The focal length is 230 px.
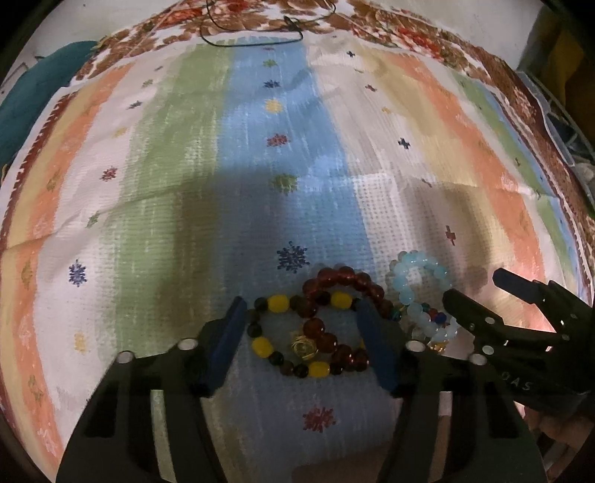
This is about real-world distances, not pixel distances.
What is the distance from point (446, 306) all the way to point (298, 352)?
10.8cm

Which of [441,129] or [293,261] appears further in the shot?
[441,129]

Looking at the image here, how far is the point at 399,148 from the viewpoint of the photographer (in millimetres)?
209

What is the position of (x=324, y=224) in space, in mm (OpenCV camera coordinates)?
(17, -15, 169)

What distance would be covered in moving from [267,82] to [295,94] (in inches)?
1.86

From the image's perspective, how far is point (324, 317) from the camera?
0.482 feet

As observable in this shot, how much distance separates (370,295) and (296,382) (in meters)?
0.08

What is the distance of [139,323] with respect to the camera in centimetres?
12.6

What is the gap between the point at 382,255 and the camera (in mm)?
165

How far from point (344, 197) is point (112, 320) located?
208mm

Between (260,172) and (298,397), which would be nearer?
(298,397)

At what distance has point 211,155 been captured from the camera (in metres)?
0.18

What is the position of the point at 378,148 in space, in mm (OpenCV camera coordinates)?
(76, -96, 203)

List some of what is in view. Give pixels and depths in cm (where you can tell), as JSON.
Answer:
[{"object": "yellow-and-black bracelet", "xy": [277, 304]}, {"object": "pale blue bracelet", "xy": [416, 260]}, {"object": "thin black cord", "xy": [257, 44]}, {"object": "dark red bracelet", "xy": [342, 277]}, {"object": "striped cloth", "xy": [282, 148], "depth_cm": 19.2}, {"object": "teal cloth", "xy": [33, 86]}]

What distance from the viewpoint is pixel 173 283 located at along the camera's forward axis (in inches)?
5.58

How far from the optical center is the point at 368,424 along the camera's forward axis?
12.0 centimetres

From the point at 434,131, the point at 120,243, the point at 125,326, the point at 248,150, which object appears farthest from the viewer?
the point at 434,131

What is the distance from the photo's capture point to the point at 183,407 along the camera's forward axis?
46 millimetres
